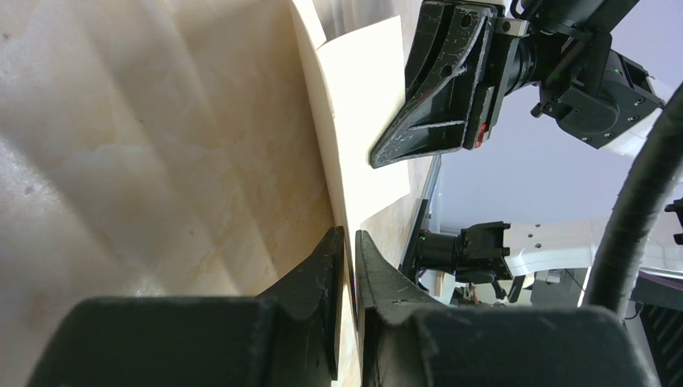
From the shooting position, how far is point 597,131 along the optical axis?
11.83 inches

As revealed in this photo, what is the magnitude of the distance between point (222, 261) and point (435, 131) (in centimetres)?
18.8

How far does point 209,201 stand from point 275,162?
0.049 metres

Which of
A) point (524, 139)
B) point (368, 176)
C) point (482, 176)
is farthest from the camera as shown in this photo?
point (482, 176)

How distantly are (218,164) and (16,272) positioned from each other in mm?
69

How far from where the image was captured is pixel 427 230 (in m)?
0.612

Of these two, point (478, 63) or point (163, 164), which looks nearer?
point (163, 164)

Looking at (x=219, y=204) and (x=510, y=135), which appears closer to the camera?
(x=219, y=204)

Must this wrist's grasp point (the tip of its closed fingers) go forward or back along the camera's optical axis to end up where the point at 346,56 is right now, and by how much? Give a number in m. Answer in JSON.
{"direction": "forward", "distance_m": 0.031}

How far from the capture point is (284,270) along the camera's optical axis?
19.6 centimetres

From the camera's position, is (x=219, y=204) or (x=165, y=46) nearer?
(x=165, y=46)

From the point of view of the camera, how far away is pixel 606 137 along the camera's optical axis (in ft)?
1.013

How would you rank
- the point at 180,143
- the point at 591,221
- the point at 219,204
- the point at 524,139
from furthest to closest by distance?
the point at 524,139 > the point at 591,221 > the point at 219,204 > the point at 180,143

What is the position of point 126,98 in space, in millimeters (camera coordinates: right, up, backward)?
(-63, 27, -98)

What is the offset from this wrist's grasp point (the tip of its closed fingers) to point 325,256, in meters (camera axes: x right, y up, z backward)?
(-0.007, 0.000, 0.042)

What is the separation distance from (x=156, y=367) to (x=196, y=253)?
0.108m

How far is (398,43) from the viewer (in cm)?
20.7

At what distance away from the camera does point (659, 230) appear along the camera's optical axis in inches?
15.84

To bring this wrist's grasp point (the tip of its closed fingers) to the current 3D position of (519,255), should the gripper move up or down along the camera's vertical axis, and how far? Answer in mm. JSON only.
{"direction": "down", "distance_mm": 67}

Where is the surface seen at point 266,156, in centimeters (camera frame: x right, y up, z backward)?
(-3.9, 1.8, -16.6)

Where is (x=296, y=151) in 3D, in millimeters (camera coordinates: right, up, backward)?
(-28, 23, -193)

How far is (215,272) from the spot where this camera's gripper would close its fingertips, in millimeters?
56

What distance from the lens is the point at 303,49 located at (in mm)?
171

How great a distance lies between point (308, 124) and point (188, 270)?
107mm

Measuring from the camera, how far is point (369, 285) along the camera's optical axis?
0.085 m

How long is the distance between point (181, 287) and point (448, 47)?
0.217m

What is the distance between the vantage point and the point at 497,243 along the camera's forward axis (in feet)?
1.679
